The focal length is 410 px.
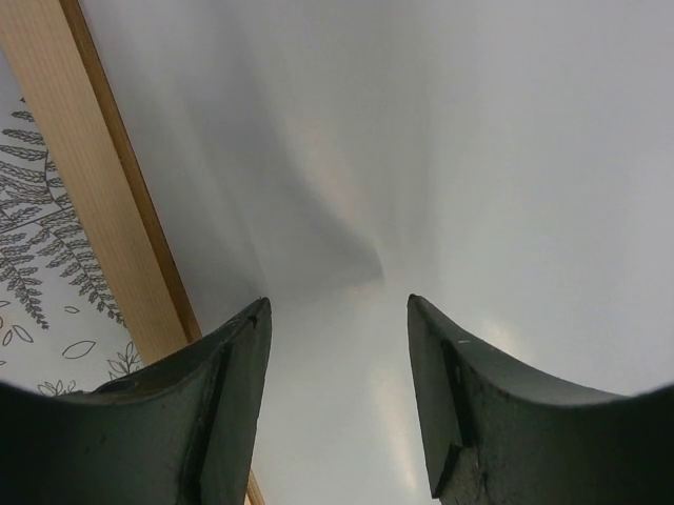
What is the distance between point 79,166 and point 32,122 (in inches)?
0.74

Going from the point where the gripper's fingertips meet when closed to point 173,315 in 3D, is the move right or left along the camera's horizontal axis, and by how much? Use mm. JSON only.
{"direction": "left", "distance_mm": 54}

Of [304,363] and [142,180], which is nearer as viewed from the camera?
[142,180]

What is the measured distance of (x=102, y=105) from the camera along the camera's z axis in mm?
112

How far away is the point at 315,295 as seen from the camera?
16.3 cm

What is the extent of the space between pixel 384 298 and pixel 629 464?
0.442 ft

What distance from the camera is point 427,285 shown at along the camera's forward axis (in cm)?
18.0

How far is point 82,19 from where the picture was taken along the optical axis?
4.32 inches

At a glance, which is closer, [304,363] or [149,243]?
[149,243]

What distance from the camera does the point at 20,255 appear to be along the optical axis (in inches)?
4.88

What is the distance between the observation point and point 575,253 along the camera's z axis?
0.203m

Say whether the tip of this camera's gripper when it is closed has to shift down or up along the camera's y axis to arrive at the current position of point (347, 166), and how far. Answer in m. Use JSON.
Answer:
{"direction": "up", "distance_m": 0.051}

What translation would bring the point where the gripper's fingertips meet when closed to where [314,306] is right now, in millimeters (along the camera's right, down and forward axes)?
(-10, 1, 15)

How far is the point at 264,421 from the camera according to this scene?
176 mm

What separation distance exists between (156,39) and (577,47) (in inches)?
6.11

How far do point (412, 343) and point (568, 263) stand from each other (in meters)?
0.113

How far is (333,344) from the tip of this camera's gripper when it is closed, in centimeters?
3.1

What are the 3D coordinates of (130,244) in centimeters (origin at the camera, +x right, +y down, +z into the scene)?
(-6.4, -0.3, 12.3)

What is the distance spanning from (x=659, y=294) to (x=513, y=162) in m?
0.147

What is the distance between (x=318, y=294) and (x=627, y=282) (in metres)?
0.178

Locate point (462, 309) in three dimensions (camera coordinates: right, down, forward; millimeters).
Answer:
(56, 26, 192)

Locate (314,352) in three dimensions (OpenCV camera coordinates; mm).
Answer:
(-12, 42, 173)

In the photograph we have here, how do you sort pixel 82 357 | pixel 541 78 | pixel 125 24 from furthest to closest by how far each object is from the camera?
pixel 541 78 → pixel 82 357 → pixel 125 24

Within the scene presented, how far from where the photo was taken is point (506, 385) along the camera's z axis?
0.235 ft

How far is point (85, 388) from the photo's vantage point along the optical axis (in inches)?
5.71

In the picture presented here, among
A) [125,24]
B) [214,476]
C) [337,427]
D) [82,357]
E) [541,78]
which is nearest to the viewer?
[214,476]

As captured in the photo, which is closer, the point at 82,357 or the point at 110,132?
the point at 110,132
